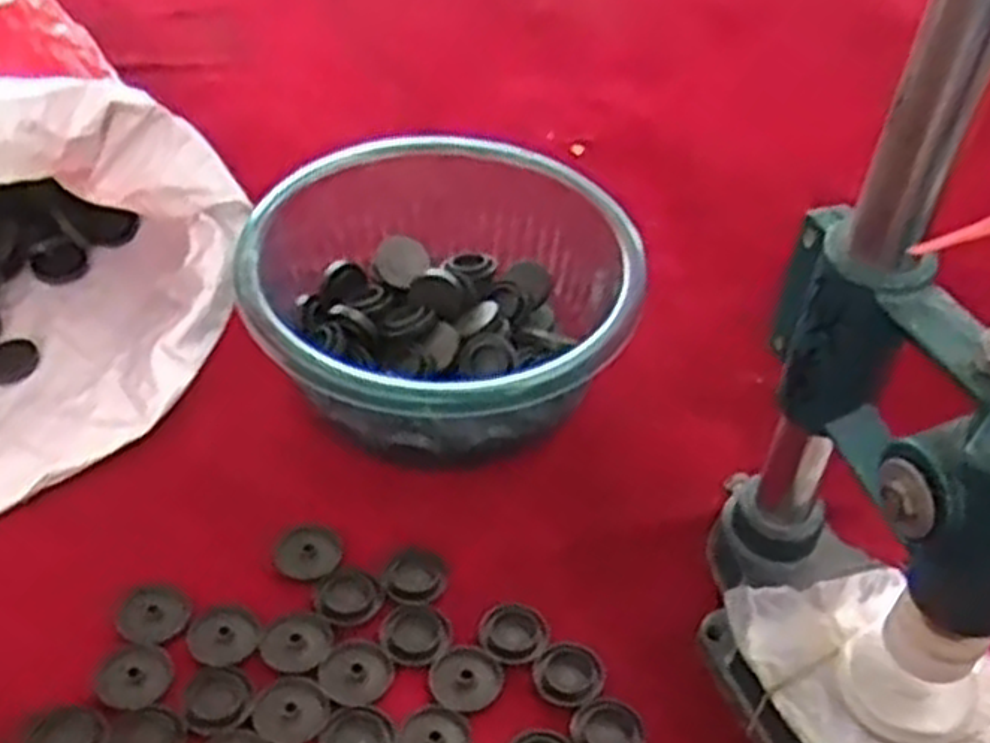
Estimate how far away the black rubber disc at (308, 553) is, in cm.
53.6
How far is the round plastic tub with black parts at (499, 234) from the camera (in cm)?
59.2
